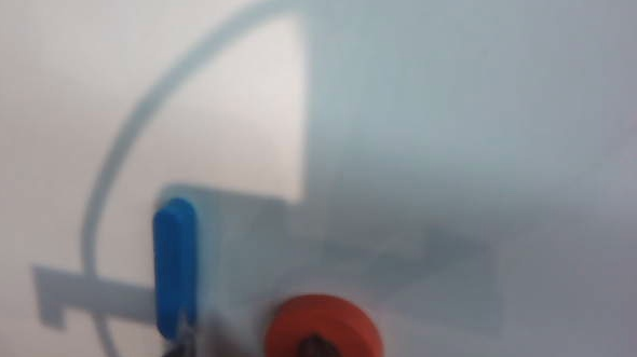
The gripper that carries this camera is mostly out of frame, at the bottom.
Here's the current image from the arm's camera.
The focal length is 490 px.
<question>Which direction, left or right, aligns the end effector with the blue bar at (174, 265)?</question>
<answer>left</answer>
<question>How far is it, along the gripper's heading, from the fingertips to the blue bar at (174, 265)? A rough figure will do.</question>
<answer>around 1 cm</answer>
